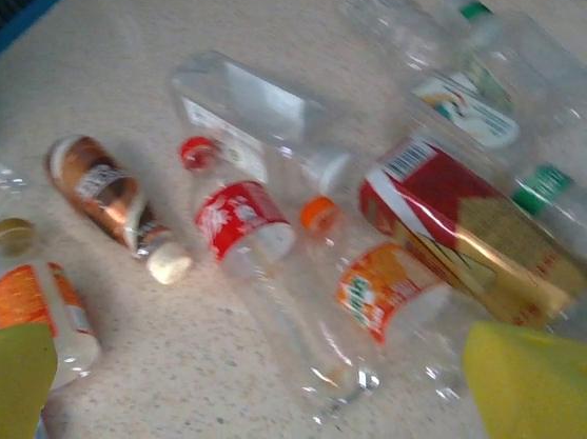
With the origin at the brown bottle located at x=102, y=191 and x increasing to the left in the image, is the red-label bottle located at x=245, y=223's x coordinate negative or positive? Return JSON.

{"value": "negative"}

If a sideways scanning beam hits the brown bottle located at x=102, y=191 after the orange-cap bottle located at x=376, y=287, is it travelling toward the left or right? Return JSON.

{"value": "left"}

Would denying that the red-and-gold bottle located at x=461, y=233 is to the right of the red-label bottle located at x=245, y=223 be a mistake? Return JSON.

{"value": "yes"}

